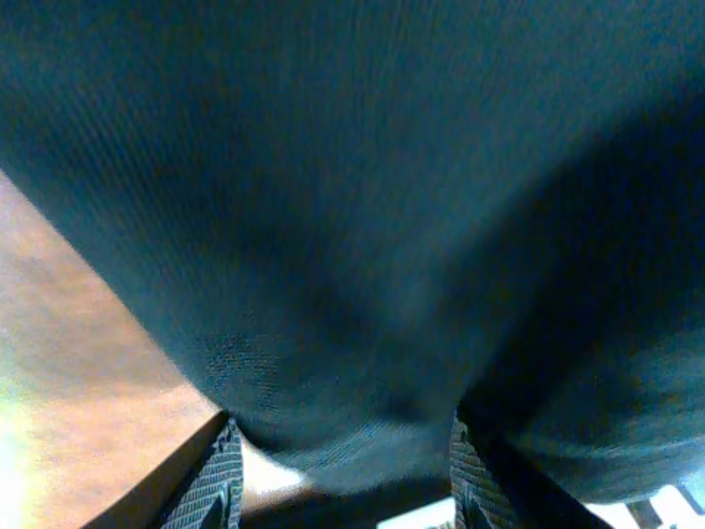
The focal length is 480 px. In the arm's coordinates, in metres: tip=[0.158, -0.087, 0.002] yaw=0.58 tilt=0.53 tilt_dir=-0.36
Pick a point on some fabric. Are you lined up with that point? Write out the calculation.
Fabric: at (414, 204)
Spot straight below the gripper: (326, 377)
Error right in the picture ≈ 0.017 m
Error up in the picture ≈ 0.044 m
Picture right, in the arm's axes = (cos(yaw), sin(yaw)) = (cos(0.58), sin(0.58)) = (0.836, 0.548)
Picture up, in the arm's axes = (-sin(yaw), cos(yaw)) = (-0.548, 0.836)
Move = error right × picture right + error up × picture up = 0.017 × (0.836, 0.548) + 0.044 × (-0.548, 0.836) = (-0.010, 0.046) m
Goal = tip + move = (0.158, -0.087) + (-0.010, 0.046) = (0.148, -0.041) m
Length of the move = √((-0.010)² + 0.046²) = 0.047 m
Lined up (within 0.02 m)? 0.047 ≥ 0.02, so no
